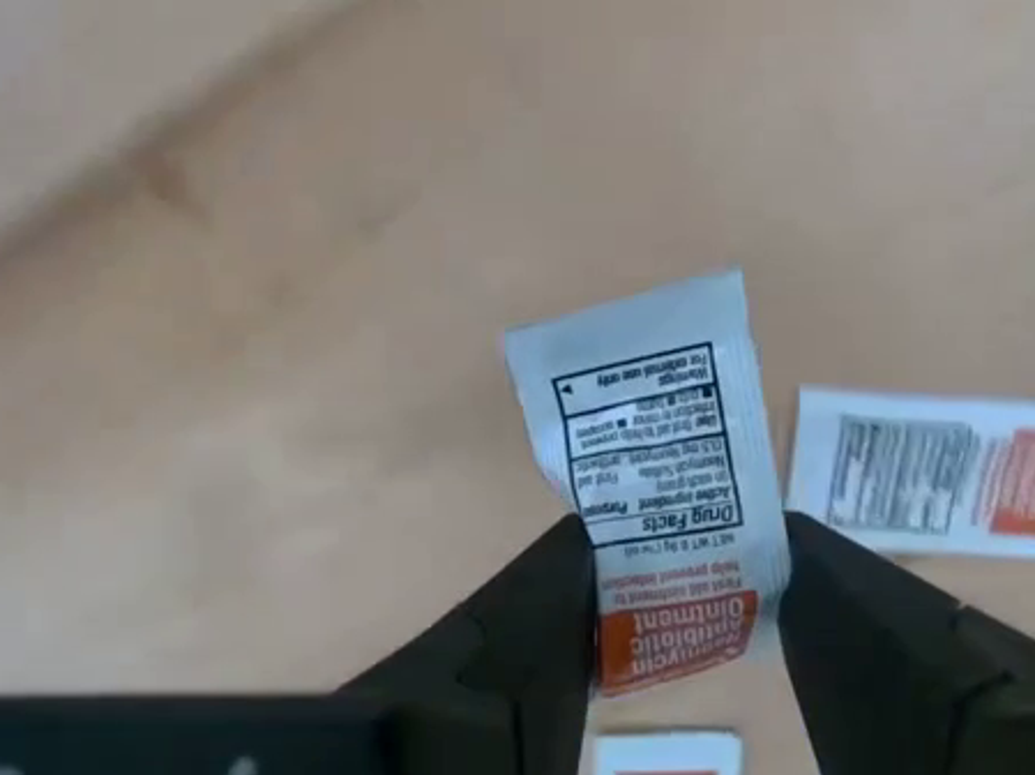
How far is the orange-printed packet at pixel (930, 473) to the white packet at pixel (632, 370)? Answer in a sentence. I get 0.076 metres.
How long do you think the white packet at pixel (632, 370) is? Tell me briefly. Around 0.051 metres, longest side.
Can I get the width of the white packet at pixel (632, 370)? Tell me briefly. The white packet at pixel (632, 370): about 0.027 metres.
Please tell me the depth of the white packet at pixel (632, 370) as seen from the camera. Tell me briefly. Looks like 0.096 metres.
